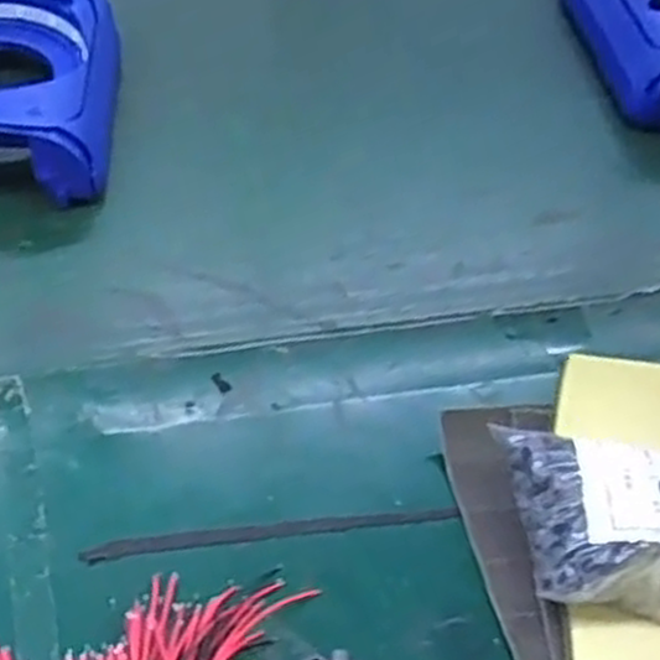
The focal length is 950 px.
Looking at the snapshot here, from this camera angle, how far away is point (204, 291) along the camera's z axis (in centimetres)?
58.4

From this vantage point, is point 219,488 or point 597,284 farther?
point 597,284

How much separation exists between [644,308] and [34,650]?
1.319 feet

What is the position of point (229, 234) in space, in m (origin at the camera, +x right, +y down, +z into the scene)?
(-0.066, -0.059, 0.621)

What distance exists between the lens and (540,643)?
0.425 m

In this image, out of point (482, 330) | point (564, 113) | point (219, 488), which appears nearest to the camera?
point (219, 488)

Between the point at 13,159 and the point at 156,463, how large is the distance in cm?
27.1

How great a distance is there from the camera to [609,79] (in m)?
0.755

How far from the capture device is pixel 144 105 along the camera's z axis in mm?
705

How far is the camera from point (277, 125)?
0.711 m

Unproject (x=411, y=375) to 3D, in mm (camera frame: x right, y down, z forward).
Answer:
(43, 27, 544)

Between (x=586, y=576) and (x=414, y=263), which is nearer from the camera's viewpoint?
(x=586, y=576)

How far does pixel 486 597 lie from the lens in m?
0.444

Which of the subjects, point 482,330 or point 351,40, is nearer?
point 482,330

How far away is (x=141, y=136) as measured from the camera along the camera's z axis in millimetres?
676

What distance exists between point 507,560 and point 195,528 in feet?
0.482

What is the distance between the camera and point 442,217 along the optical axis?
0.655 metres

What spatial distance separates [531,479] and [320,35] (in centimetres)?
47.7

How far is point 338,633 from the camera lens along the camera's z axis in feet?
1.387

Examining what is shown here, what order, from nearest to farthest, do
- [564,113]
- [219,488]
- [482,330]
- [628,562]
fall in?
[628,562] < [219,488] < [482,330] < [564,113]

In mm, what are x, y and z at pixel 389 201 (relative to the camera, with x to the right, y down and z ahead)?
(36, -82, 660)

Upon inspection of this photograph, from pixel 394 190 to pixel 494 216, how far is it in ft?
0.220

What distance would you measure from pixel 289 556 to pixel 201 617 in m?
0.056
